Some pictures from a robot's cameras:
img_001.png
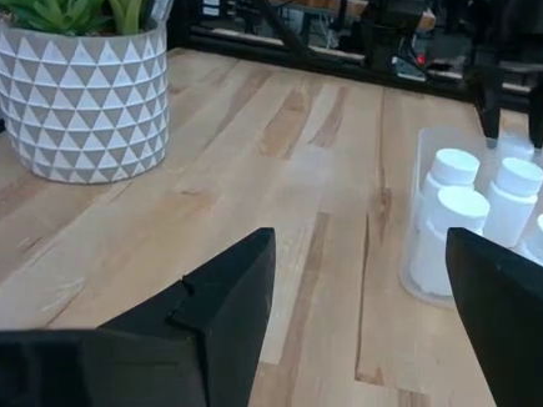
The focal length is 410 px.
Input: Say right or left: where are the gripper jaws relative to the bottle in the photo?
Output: left
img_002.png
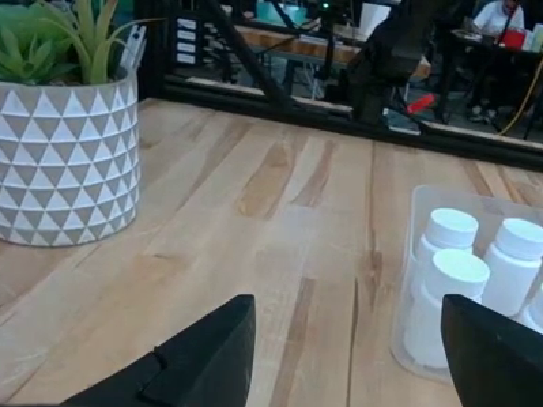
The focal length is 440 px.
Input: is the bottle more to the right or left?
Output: right
